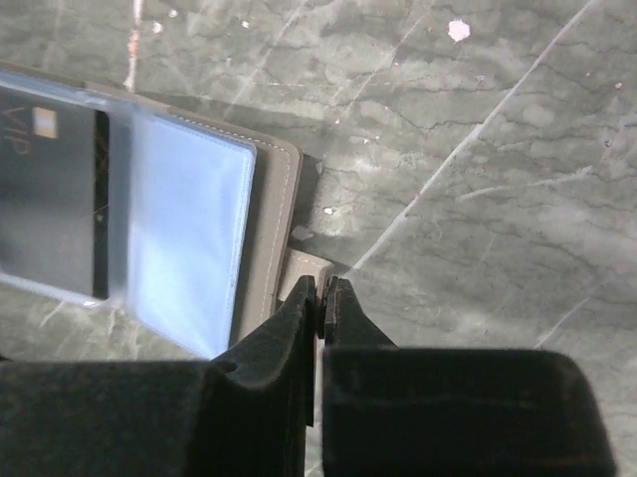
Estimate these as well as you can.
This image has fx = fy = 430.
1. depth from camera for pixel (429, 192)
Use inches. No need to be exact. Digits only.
6
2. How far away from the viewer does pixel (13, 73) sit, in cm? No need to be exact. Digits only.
18
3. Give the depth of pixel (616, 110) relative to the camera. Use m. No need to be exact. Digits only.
0.14
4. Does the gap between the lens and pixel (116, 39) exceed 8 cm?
yep
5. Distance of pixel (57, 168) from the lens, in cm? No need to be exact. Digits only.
18
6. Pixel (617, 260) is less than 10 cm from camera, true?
nope
